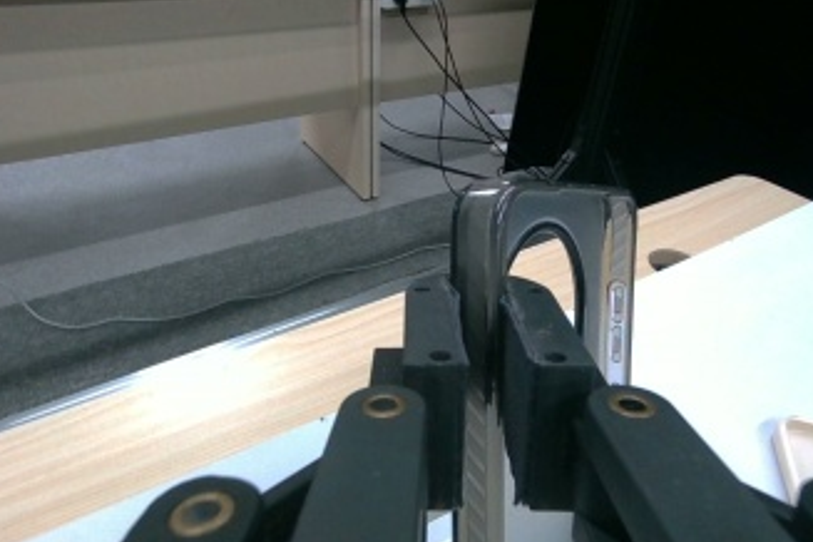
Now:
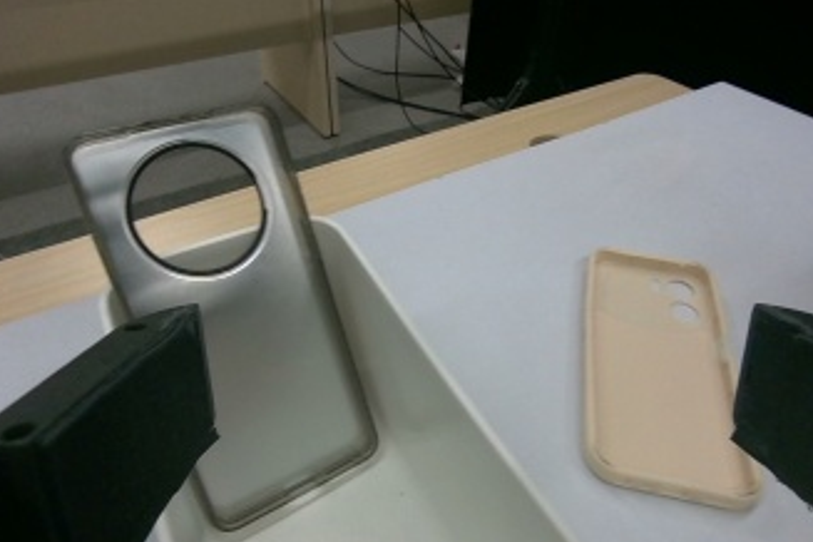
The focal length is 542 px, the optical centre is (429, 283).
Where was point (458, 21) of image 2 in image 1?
[499, 90]
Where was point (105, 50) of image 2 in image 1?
[158, 114]
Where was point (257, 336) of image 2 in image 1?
out of view
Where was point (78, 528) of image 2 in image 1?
on the gripper
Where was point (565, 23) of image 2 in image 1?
[617, 100]
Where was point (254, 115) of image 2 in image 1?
hidden
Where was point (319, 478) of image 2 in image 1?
out of view
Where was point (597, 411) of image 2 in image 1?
out of view
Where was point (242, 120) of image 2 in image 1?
hidden
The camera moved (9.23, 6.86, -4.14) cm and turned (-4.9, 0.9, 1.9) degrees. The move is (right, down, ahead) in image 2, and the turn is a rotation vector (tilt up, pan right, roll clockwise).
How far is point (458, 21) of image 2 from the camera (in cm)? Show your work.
Same point in image 1: (499, 90)
Lens distortion: small
Corrected for the turn = (499, 90) rotated by (4.9, -0.9, -1.9) degrees = (485, 34)
Disparity in x = 485 - 458 = 27 px
Pixels from centre = 485 - 429 = 56 px
Depth = (focal length * move right - pixels from centre * move ahead) / disparity = (542 * 9.23 - 56 * (-4.14)) / 27 = (5002.66 - (-231.84)) / 27 = 5234.5 / 27 = 193.9 cm
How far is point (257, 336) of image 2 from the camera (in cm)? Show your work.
Same point in image 1: out of view, so can't triangulate
Depth by eye ≈ 22.8 cm
